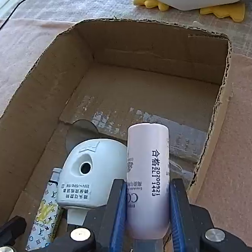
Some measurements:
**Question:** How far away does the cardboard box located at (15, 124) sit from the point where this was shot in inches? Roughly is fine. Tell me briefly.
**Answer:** The cardboard box located at (15, 124) sits 9 inches from the camera.

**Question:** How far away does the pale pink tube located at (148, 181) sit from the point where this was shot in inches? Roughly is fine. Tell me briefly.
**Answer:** The pale pink tube located at (148, 181) sits 4 inches from the camera.

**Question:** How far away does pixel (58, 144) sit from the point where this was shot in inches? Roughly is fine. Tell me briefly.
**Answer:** Pixel (58, 144) sits 10 inches from the camera.

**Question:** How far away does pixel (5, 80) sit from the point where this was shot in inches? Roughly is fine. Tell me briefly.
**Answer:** Pixel (5, 80) sits 14 inches from the camera.

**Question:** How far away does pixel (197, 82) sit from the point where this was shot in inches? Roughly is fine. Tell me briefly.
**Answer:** Pixel (197, 82) sits 9 inches from the camera.

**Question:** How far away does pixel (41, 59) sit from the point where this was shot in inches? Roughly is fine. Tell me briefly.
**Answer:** Pixel (41, 59) sits 9 inches from the camera.

